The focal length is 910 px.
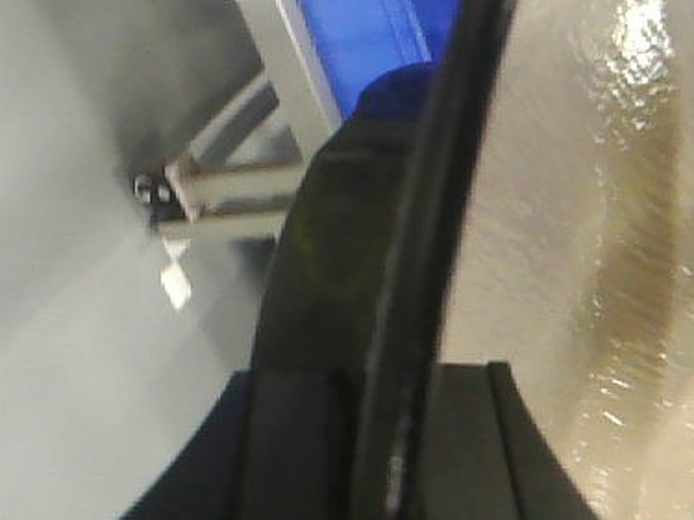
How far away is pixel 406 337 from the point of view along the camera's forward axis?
0.291 feet

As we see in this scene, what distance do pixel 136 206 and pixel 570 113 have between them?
1.339m

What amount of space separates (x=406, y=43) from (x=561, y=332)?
38.59 inches

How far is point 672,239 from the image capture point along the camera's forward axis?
23.6 centimetres

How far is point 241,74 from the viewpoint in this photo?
172.5cm

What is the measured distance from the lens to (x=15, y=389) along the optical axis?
125.1cm

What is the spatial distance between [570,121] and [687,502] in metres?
0.133

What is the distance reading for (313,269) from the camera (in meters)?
0.127

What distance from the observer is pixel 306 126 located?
1.210 meters

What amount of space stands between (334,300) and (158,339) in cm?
142.0

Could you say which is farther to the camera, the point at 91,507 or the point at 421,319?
the point at 91,507

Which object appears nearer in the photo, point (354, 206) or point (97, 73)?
point (354, 206)

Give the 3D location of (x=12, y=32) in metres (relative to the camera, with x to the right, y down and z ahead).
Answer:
(-0.463, -0.315, 1.261)

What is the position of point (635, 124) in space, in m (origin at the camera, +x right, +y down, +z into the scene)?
(0.067, -0.031, 0.209)

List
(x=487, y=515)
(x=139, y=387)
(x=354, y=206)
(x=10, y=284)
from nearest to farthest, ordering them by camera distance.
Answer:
(x=487, y=515)
(x=354, y=206)
(x=10, y=284)
(x=139, y=387)

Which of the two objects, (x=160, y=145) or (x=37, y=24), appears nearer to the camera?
(x=37, y=24)

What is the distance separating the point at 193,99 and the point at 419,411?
155.9 cm

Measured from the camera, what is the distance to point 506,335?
177mm

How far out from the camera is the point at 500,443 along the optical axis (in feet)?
0.317

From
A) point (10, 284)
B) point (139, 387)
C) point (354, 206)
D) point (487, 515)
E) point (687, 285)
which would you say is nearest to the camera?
point (487, 515)

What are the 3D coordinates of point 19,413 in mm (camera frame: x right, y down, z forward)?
(-440, 206, 1257)

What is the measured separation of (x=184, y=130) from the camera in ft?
5.164

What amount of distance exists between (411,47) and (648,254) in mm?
948
